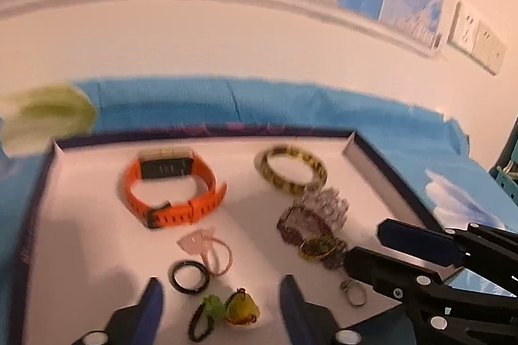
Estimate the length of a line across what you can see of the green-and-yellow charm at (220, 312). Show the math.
True size ≈ 3.7 cm
Edges: (189, 323), (253, 302)
Size in pixels = √((253 - 189)² + (323 - 302)²) = 67 px
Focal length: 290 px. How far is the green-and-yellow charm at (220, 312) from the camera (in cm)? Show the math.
Distance = focal length · true size / size in pixels = 290 · 3.7 / 67 = 16.0 cm
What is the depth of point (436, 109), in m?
0.408
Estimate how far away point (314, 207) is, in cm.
21.1
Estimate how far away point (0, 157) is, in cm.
24.6
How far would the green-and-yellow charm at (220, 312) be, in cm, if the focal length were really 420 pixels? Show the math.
Distance = focal length · true size / size in pixels = 420 · 3.7 / 67 = 23.2 cm
